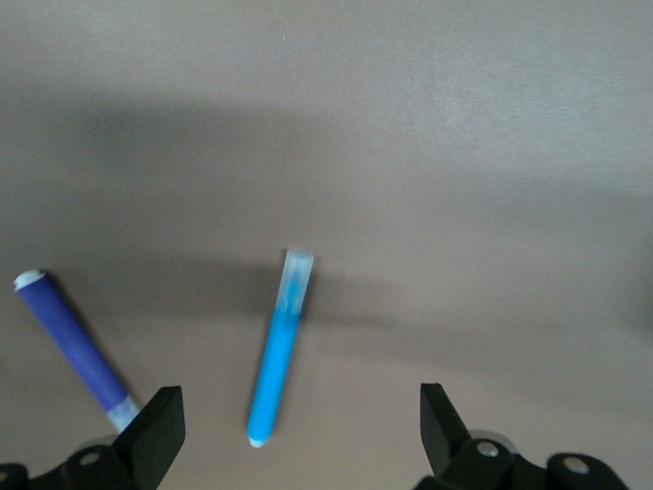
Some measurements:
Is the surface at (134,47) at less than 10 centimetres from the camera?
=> No
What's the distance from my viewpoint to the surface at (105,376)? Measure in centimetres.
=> About 24.9 centimetres
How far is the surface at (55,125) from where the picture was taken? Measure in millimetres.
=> About 212 millimetres
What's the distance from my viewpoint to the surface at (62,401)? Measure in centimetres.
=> About 26.4 centimetres
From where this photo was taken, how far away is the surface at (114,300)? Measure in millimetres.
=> About 242 millimetres
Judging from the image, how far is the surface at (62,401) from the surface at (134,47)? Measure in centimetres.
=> About 22.6 centimetres
